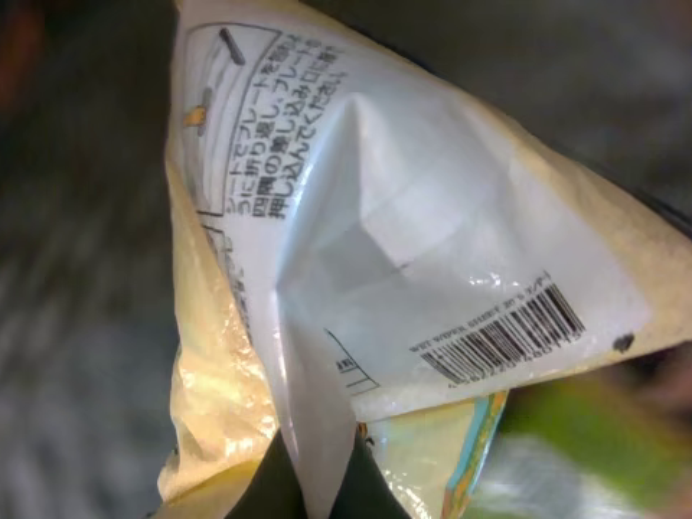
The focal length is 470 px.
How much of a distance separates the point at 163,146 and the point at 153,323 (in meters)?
0.064

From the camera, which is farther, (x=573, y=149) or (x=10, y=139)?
(x=573, y=149)

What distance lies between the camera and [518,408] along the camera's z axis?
16.6 cm

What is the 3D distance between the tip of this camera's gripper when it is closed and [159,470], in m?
0.117

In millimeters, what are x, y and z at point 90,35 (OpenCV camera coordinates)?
(-83, -73, 147)

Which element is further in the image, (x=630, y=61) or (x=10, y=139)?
(x=630, y=61)

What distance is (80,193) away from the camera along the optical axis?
15.9 cm

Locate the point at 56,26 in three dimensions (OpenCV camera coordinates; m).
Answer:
(-0.089, -0.072, 0.138)

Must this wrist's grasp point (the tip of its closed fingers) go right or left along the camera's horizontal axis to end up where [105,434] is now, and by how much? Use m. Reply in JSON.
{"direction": "left", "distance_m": 0.086}

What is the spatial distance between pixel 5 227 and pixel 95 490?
0.106 meters

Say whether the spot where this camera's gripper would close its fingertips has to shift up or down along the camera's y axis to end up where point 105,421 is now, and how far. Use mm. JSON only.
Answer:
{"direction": "down", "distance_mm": 28}

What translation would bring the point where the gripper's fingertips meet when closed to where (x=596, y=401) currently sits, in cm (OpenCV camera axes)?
(9.1, 1.5, 6.9)

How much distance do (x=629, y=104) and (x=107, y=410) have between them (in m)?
0.224

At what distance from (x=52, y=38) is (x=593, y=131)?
186 mm

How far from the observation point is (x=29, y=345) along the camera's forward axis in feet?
0.539

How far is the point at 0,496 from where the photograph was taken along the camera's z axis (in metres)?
0.171

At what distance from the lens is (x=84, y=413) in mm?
171

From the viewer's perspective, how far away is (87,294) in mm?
165

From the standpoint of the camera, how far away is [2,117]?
0.138m

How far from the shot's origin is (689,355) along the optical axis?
162 millimetres

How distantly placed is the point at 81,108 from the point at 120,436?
0.395ft

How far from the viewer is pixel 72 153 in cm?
15.6

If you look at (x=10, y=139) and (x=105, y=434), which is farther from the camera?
(x=105, y=434)

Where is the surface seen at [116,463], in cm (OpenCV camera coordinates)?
(-8.9, 7.9, 17.5)

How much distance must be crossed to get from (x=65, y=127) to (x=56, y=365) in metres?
0.086
